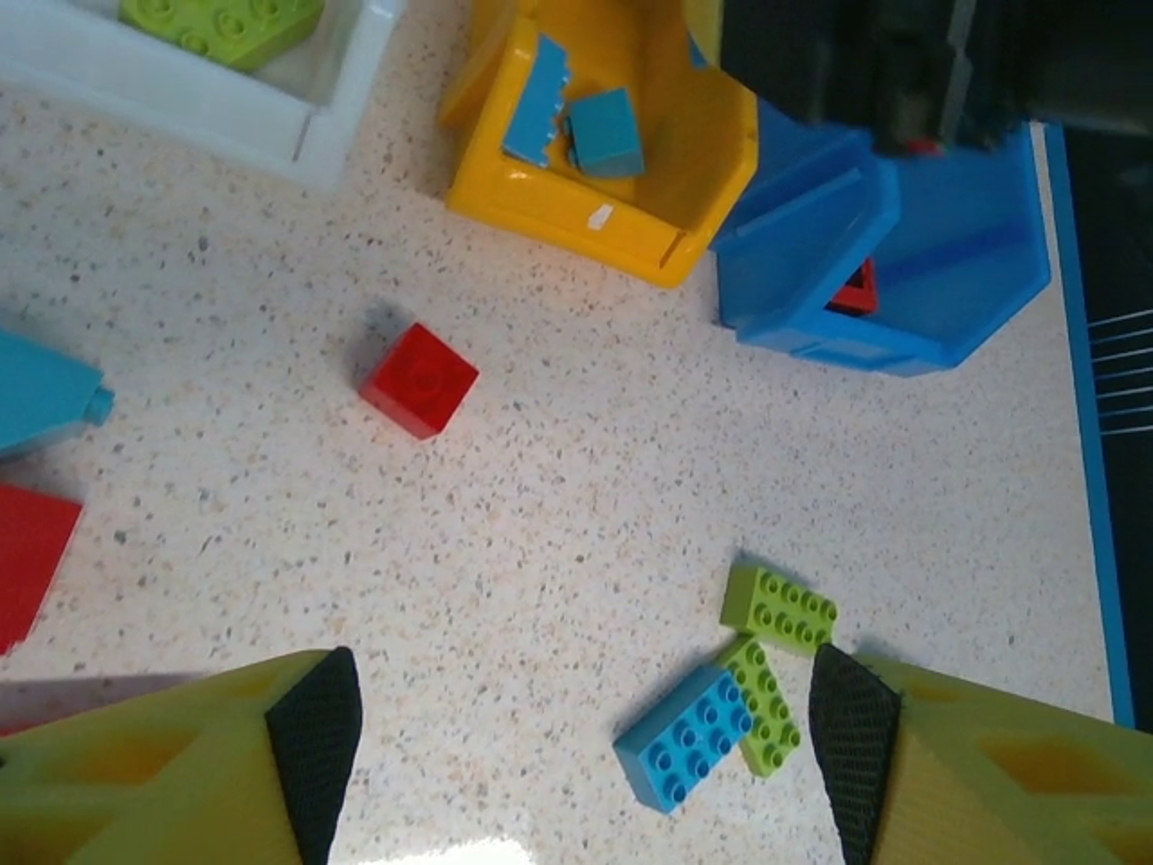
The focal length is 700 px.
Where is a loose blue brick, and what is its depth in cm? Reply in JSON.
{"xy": [685, 739], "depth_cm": 31.0}
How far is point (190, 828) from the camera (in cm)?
5.7
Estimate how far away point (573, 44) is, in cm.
35.7
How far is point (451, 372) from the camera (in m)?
0.270
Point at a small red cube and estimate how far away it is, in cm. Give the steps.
Position in the image: (418, 379)
Endpoints: (391, 421), (449, 348)
Size in pixels = √((449 − 391)² + (421 − 348)²) = 93 px
True size ≈ 3.6 cm
Distance = focal length × true size / size in pixels = 700 × 3.6 / 93 = 27.1 cm
